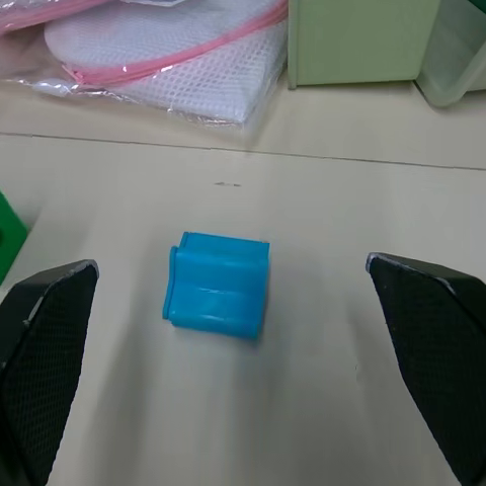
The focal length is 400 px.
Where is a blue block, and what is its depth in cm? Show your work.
Position in the image: (218, 286)
Opposite edges: (168, 278), (267, 292)
Apparent span = √((267 − 168)² + (292 − 278)²) = 100 px
True span ≈ 3.2 cm
Depth = focal length × true span / apparent span = 400 × 3.2 / 100 = 12.8 cm
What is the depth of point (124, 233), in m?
0.17
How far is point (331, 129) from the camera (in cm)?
20.5
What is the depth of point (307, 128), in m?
0.21
